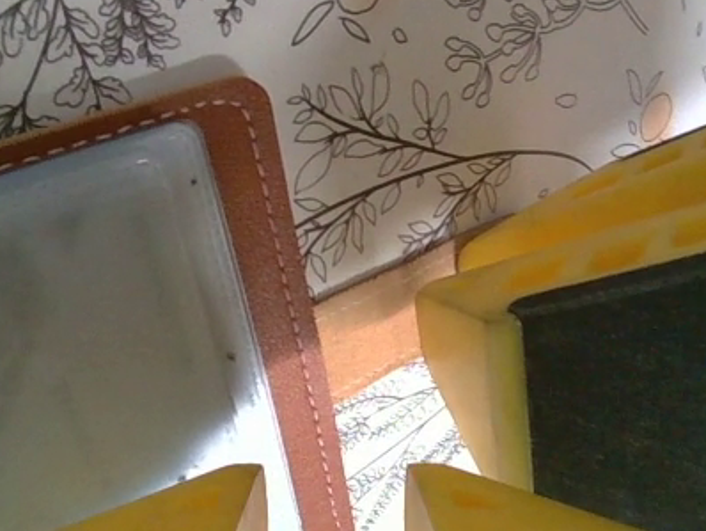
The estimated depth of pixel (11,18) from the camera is 3 inches.
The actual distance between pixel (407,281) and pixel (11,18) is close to 3 inches.
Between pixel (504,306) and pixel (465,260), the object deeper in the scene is pixel (465,260).
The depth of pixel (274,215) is 4 inches.
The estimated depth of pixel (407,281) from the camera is 5 inches.
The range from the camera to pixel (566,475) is 3 inches.
